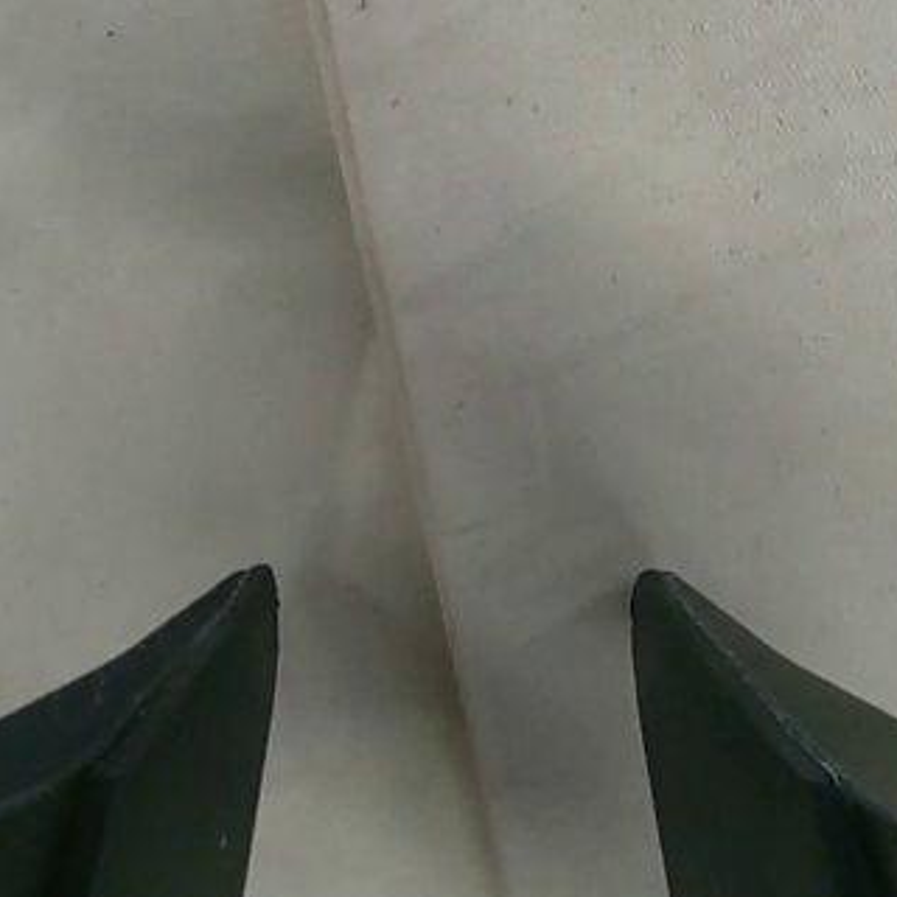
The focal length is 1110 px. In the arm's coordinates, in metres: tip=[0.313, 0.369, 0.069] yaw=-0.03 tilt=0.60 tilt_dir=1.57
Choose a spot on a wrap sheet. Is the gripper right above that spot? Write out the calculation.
Wrap sheet: at (836, 152)
Going straight down, the gripper lands at: (452, 595)
Error right in the image ≈ 0.046 m
Error up in the image ≈ 0.057 m
Image right, in the arm's axes = (cos(yaw), sin(yaw)) = (cos(-0.03), sin(-0.03)) = (1.000, -0.030)
Image up, in the arm's axes = (-sin(yaw), cos(yaw)) = (0.030, 1.000)
Move = error right × image right + error up × image up = 0.046 × (1.000, -0.030) + 0.057 × (0.030, 1.000) = (0.048, 0.056) m
New position = tip + move = (0.313, 0.369) + (0.048, 0.056) = (0.361, 0.425) m
Length of the move = √(0.048² + 0.056²) = 0.074 m
Lined up (within 0.02 m)? 0.074 ≥ 0.02, so no
